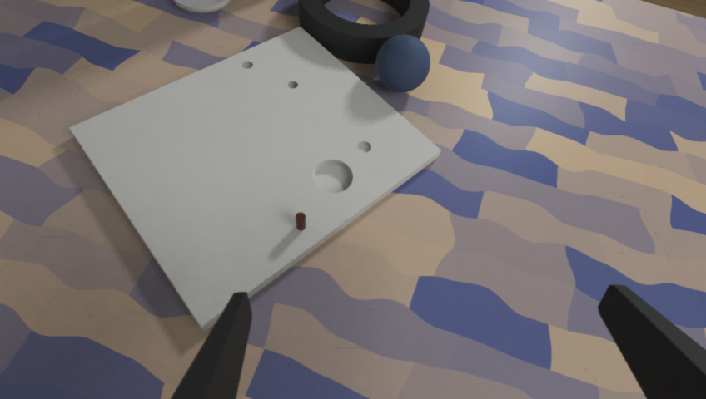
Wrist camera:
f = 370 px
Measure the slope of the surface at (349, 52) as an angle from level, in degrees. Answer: 90
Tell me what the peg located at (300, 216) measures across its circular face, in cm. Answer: 0.5
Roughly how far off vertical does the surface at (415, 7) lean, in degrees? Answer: 90
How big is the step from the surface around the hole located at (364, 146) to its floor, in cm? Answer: 0.3
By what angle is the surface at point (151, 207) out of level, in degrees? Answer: 0
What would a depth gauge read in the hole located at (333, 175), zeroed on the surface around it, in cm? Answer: 0.6
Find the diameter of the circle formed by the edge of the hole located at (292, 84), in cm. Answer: 0.7
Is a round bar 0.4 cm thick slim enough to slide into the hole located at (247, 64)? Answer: Yep
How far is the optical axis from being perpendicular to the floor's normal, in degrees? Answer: 60
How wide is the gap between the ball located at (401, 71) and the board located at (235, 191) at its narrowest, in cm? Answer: 0.9
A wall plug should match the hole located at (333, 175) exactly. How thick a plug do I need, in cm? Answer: 2.5
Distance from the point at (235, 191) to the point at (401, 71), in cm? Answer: 13.8
